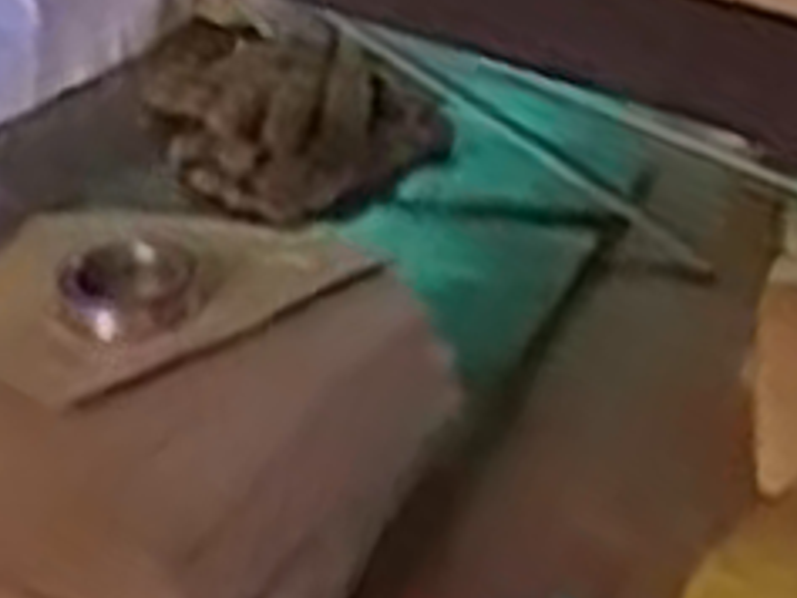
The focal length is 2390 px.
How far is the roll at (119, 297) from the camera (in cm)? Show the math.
Edge pixels: (57, 290), (197, 290)
Physical span: about 7.6 cm
Apparent span = 197 - 57 = 140 px
Distance = focal length * physical span / apparent span = 2390 * 7.6 / 140 = 129.7 cm
